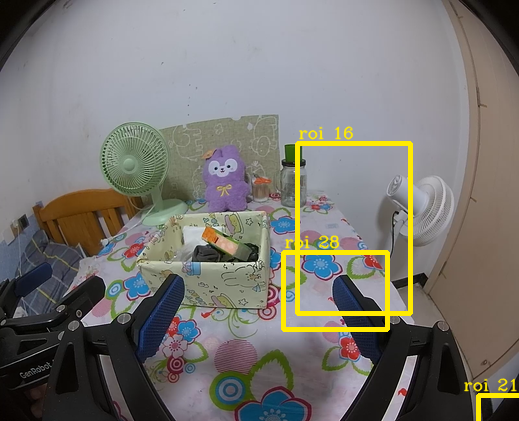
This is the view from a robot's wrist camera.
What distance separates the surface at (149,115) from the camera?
575 mm.
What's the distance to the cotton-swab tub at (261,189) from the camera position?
647 mm.
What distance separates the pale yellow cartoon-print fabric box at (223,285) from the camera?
264 mm.
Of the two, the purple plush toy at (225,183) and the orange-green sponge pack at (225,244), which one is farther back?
The purple plush toy.
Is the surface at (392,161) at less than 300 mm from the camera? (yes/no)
No.
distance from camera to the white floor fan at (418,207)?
551 mm.
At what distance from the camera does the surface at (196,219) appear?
389 mm.
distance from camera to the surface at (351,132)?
627 mm.
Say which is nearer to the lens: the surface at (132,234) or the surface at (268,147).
The surface at (132,234).
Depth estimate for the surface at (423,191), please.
555 mm.
